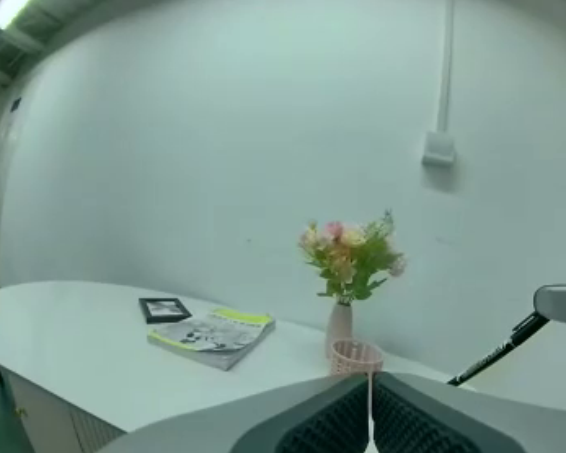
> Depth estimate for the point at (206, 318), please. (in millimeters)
657 mm
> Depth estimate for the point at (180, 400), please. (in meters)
0.331 m
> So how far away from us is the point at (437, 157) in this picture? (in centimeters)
59.5 cm
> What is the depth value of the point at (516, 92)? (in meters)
0.550 m
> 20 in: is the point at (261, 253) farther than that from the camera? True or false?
true
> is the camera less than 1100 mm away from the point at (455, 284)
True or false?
true
